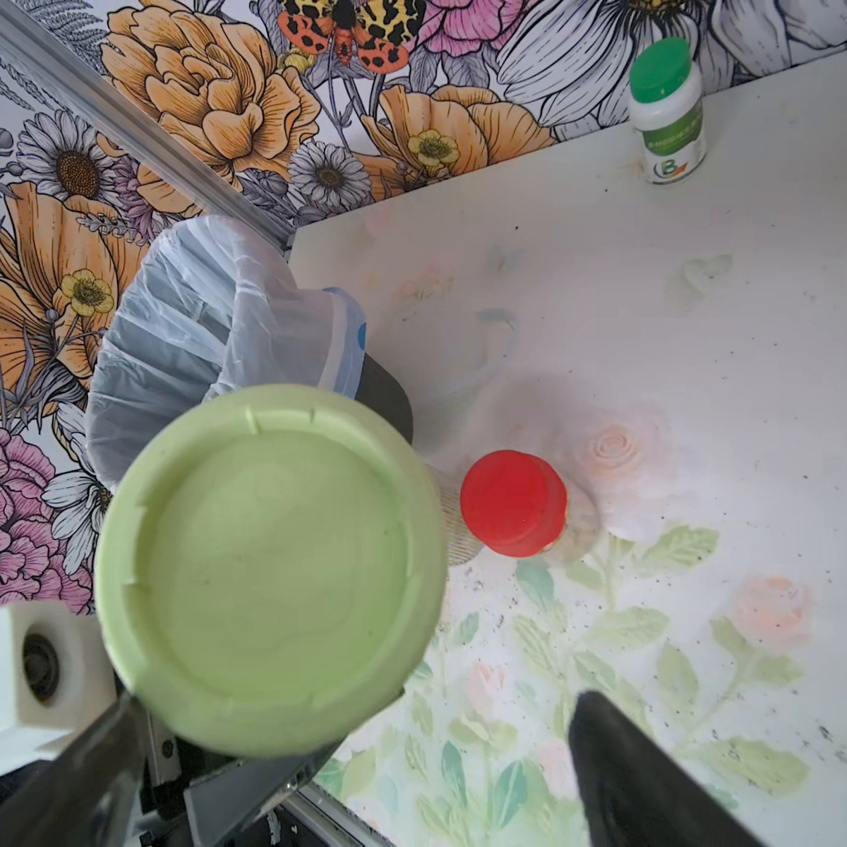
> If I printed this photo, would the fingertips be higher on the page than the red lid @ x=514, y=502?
No.
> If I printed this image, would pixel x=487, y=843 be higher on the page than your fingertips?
No.
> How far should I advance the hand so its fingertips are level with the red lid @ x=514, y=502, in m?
0.216 metres from the fingertips.
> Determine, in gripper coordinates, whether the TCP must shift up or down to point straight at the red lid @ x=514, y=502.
Move the gripper down.
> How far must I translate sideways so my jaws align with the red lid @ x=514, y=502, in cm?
10.7 centimetres to the right or so.
